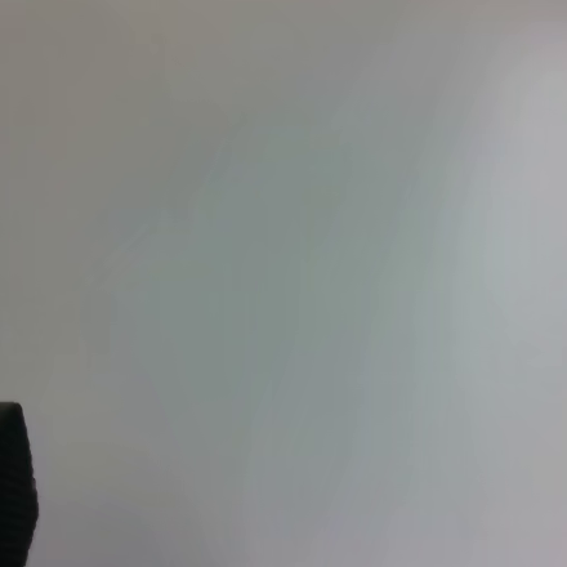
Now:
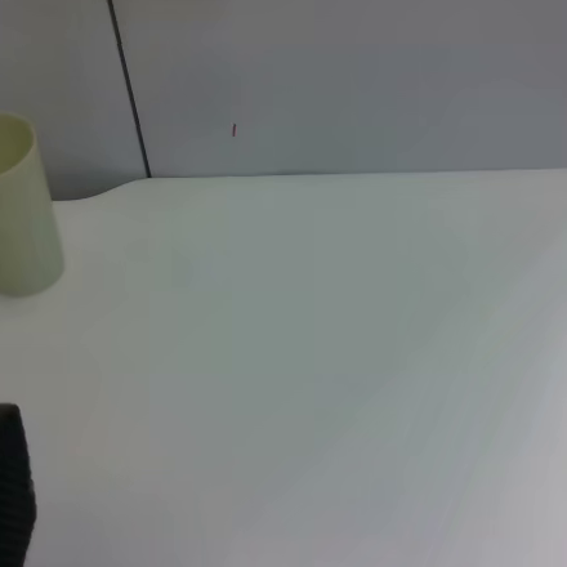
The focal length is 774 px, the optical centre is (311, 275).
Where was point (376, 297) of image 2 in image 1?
[301, 39]
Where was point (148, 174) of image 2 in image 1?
out of view
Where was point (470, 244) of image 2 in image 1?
out of view
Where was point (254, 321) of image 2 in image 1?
[181, 64]
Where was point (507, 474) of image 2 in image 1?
[428, 170]
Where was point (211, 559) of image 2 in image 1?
[153, 249]
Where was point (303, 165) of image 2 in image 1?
out of view
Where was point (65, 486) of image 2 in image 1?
[3, 201]
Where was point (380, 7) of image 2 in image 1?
out of view
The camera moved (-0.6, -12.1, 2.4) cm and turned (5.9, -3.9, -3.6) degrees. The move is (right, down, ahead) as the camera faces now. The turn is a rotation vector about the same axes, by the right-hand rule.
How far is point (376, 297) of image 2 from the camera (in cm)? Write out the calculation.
Match in image 1: (301, 39)
Lens distortion: small
Corrected for the turn = (301, 39) rotated by (-5.9, 3.9, 3.6) degrees = (365, 125)
Shift in y = 125 − 297 = -172 px
Pixels from centre = 125 − 275 = -150 px
Depth = (focal length × move down − pixels from centre × move ahead) ÷ shift = (774 × (-12.1) − (-150) × 2.4) ÷ (-172) = (-9365.4 − (-360)) ÷ (-172) = -9005.4 ÷ (-172) = 52.4 cm
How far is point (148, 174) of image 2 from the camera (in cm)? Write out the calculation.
Match in image 1: out of view, so can't triangulate
Depth by eye ≈ 62.9 cm
